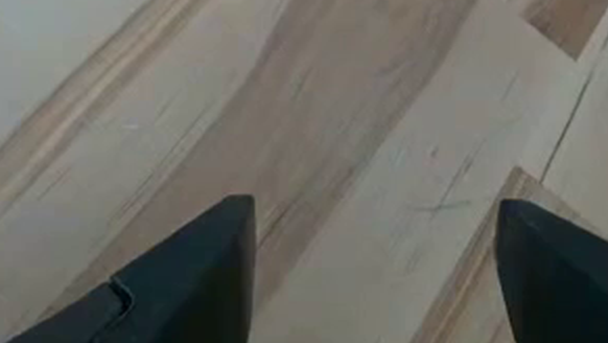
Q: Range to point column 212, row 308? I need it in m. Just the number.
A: 0.079
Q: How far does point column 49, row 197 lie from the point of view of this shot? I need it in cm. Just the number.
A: 15.2
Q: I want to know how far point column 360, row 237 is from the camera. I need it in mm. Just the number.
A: 167
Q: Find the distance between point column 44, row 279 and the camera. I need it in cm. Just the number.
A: 14.8
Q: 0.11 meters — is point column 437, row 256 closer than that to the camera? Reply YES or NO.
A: NO
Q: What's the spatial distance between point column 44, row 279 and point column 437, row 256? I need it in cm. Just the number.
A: 9.1
